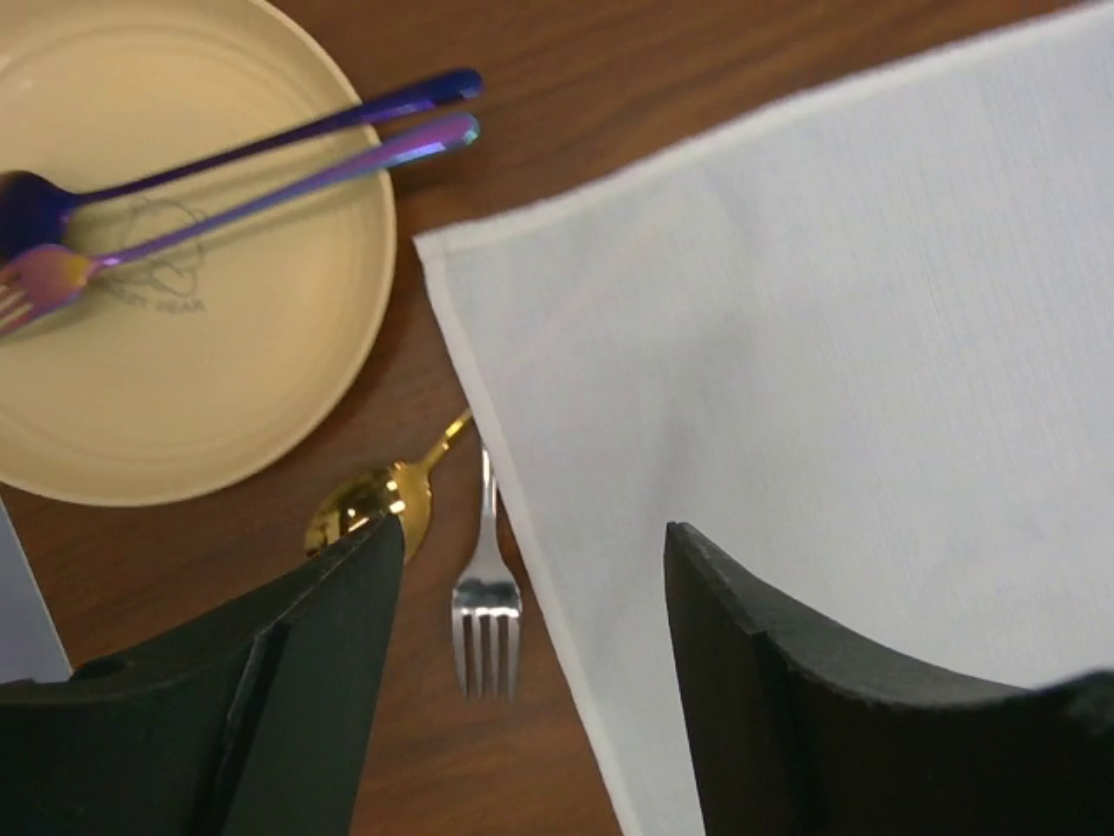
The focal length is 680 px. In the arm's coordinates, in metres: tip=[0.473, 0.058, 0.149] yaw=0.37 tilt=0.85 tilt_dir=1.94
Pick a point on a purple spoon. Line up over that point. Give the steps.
Purple spoon: pixel (37, 208)
Where the gripper would land: (541, 487)
Offset right in the picture: about -0.183 m
Offset up in the picture: about 0.103 m
Picture right, in the arm's axes = (cos(yaw), sin(yaw)) = (cos(0.37), sin(0.37)) = (0.932, 0.362)
Picture up, in the arm's axes = (-sin(yaw), cos(yaw)) = (-0.362, 0.932)
Move = offset right * picture right + offset up * picture up = -0.183 * (0.932, 0.362) + 0.103 * (-0.362, 0.932) = (-0.208, 0.030) m
New position = tip + move = (0.473, 0.058) + (-0.208, 0.030) = (0.265, 0.088) m
Distance to move = sqrt((-0.208)^2 + 0.030^2) = 0.210 m
Lined up already (within 0.02 m)? 0.210 >= 0.02, so no
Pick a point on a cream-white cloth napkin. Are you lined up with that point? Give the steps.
Cream-white cloth napkin: pixel (813, 335)
Where the gripper would land: (541, 487)
Offset right in the picture: about 0.114 m
Offset up in the picture: about 0.064 m
Picture right, in the arm's axes = (cos(yaw), sin(yaw)) = (cos(0.37), sin(0.37)) = (0.932, 0.362)
Picture up, in the arm's axes = (-sin(yaw), cos(yaw)) = (-0.362, 0.932)
Move = offset right * picture right + offset up * picture up = 0.114 * (0.932, 0.362) + 0.064 * (-0.362, 0.932) = (0.083, 0.101) m
New position = tip + move = (0.473, 0.058) + (0.083, 0.101) = (0.556, 0.159) m
Distance to move = sqrt(0.083^2 + 0.101^2) = 0.131 m
Lined up (within 0.02 m)? 0.131 >= 0.02, so no
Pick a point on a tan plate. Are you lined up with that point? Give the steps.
Tan plate: pixel (206, 356)
Where the gripper would land: (541, 487)
Offset right in the picture: about -0.133 m
Offset up in the picture: about 0.053 m
Picture right, in the arm's axes = (cos(yaw), sin(yaw)) = (cos(0.37), sin(0.37)) = (0.932, 0.362)
Picture up, in the arm's axes = (-sin(yaw), cos(yaw)) = (-0.362, 0.932)
Move = offset right * picture right + offset up * picture up = -0.133 * (0.932, 0.362) + 0.053 * (-0.362, 0.932) = (-0.143, 0.001) m
New position = tip + move = (0.473, 0.058) + (-0.143, 0.001) = (0.330, 0.059) m
Distance to move = sqrt((-0.143)^2 + 0.001^2) = 0.143 m
Lined up (within 0.02 m)? 0.143 >= 0.02, so no
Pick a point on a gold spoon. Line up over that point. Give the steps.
Gold spoon: pixel (389, 488)
Where the gripper would land: (541, 487)
Offset right in the picture: about -0.059 m
Offset up in the picture: about 0.001 m
Picture right, in the arm's axes = (cos(yaw), sin(yaw)) = (cos(0.37), sin(0.37)) = (0.932, 0.362)
Picture up, in the arm's axes = (-sin(yaw), cos(yaw)) = (-0.362, 0.932)
Move = offset right * picture right + offset up * picture up = -0.059 * (0.932, 0.362) + 0.001 * (-0.362, 0.932) = (-0.055, -0.020) m
New position = tip + move = (0.473, 0.058) + (-0.055, -0.020) = (0.418, 0.038) m
Distance to move = sqrt((-0.055)^2 + (-0.020)^2) = 0.059 m
Lined up already (within 0.02 m)? 0.059 >= 0.02, so no
